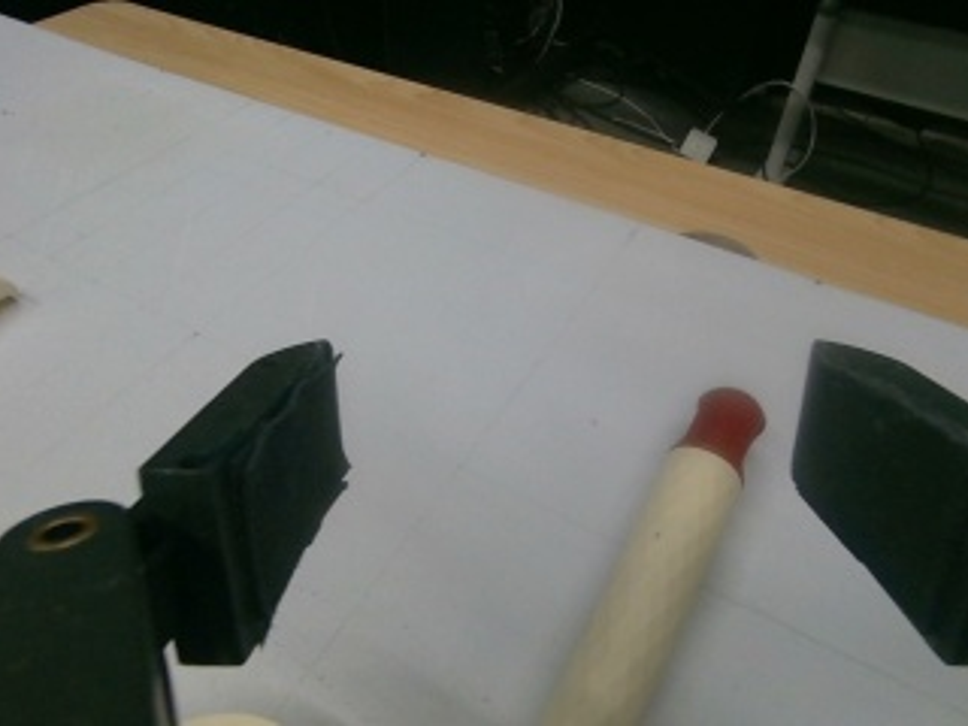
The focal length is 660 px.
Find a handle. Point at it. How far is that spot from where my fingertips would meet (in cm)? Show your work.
Where the fingertips would meet: at (568, 400), depth ~ 11.2 cm
Handle: at (612, 673), depth ~ 15.4 cm
Forward = object depth - fingertip depth = 15.4 - 11.2 = 4.2 cm
Right of the fingertips ~ 1.4 cm
Down from the fingertips ~ 6.6 cm
Total distance = sqrt(forward**2 + right**2 + down**2) = sqrt(4.2**2 + 1.4**2 + 6.6**2) = 7.9 cm
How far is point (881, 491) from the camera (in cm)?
8.2
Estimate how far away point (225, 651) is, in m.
0.07
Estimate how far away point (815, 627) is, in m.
0.18
